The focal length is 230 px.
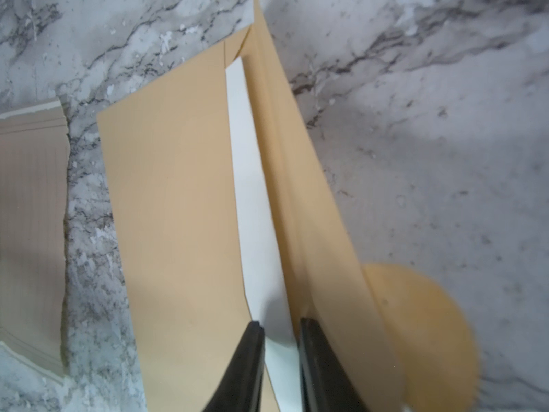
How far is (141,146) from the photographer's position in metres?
0.130

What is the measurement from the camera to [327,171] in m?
0.094

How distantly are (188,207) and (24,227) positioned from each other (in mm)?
166

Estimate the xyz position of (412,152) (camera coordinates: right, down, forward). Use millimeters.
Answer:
(50, -18, 82)

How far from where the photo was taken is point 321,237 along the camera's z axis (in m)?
0.093

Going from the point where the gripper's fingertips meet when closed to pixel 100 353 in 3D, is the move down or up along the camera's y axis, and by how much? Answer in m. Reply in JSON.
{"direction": "down", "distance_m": 0.041}

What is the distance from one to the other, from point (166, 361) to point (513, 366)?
0.152 meters

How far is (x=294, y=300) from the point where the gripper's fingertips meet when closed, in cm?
1.5

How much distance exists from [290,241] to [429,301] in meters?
0.054

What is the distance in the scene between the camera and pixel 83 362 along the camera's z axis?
160mm

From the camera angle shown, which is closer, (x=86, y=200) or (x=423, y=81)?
(x=423, y=81)

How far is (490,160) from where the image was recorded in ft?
0.244

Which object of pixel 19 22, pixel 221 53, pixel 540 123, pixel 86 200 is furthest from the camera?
pixel 19 22

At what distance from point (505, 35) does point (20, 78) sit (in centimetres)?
29.1

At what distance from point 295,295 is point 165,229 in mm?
77

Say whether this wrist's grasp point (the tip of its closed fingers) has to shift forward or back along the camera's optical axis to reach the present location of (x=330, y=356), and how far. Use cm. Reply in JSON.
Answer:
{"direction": "back", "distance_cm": 2.2}

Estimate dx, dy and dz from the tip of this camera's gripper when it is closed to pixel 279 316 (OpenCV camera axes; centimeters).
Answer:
(0.1, -0.5, 0.5)

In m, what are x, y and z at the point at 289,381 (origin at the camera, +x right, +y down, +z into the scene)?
(0.007, 0.072, 0.102)

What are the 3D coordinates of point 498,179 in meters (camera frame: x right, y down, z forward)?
(0.072, -0.008, 0.074)

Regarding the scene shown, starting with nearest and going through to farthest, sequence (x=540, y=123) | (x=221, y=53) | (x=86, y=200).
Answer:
1. (x=540, y=123)
2. (x=221, y=53)
3. (x=86, y=200)

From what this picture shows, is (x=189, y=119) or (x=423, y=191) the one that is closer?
(x=423, y=191)

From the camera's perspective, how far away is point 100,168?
146 mm

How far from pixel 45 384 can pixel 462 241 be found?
0.287 metres

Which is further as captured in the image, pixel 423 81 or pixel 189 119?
pixel 189 119

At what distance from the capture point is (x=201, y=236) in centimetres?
11.6

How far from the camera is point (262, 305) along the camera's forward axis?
10.4cm

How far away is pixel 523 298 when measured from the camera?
7.3cm
